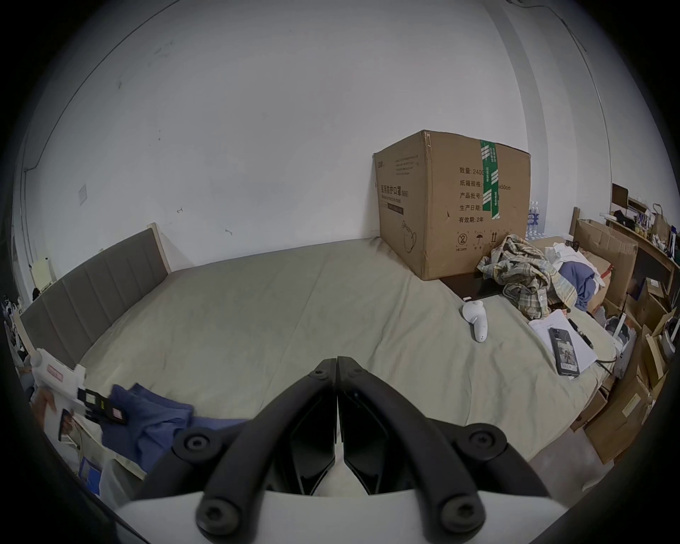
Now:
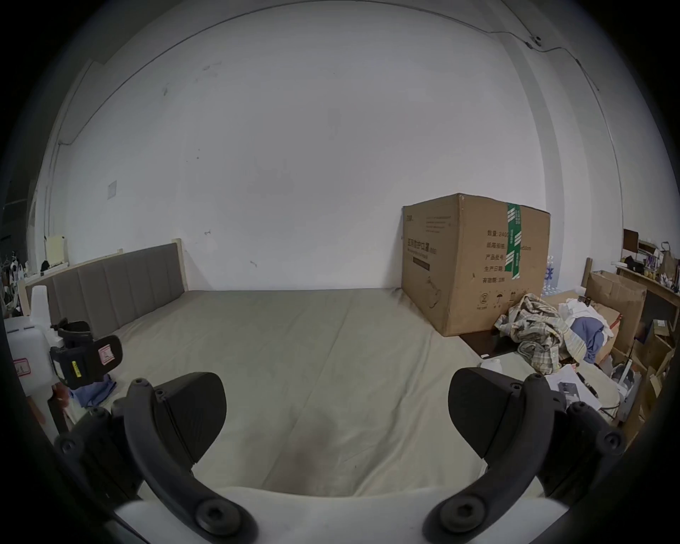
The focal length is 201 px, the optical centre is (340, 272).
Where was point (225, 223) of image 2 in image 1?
[195, 197]
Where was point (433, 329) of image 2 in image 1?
[412, 274]
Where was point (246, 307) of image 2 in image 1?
[225, 276]
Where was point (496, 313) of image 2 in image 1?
[477, 255]
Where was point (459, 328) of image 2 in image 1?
[438, 271]
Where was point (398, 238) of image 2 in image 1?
[372, 187]
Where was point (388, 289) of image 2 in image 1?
[366, 239]
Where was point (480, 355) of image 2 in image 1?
[462, 298]
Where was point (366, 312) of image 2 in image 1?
[343, 262]
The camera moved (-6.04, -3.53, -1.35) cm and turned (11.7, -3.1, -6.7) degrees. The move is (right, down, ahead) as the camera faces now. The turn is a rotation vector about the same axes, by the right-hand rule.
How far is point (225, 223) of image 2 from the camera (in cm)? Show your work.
Match in image 1: (195, 197)
Lens distortion: too large to triangulate
Depth ≈ 113.8 cm
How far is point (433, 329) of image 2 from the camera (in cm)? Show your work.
Match in image 1: (412, 274)
Lens distortion: too large to triangulate
Depth ≈ 70.0 cm
